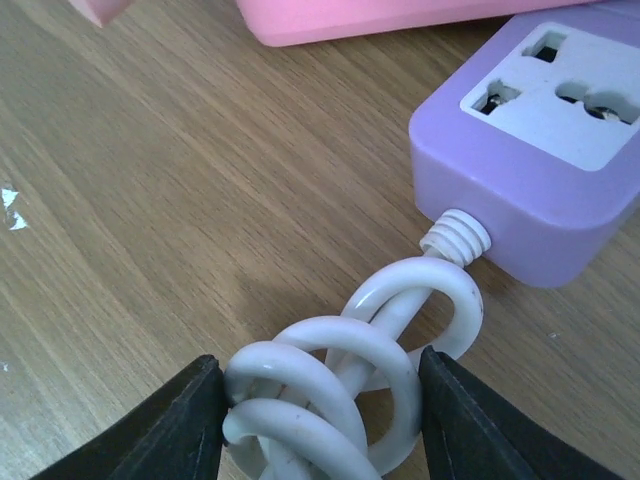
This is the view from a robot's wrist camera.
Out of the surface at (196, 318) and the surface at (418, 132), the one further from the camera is the surface at (196, 318).
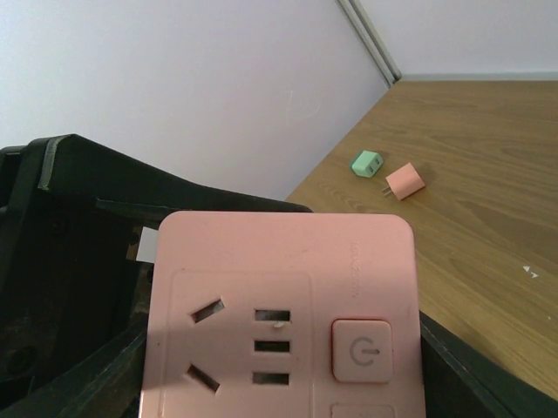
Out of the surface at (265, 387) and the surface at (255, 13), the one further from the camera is the surface at (255, 13).
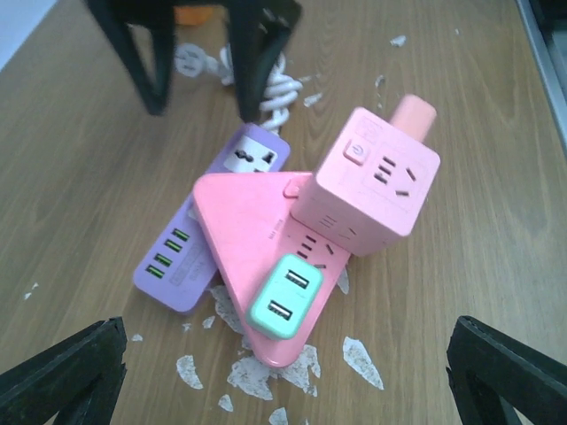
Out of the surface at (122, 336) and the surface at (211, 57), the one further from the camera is the surface at (211, 57).
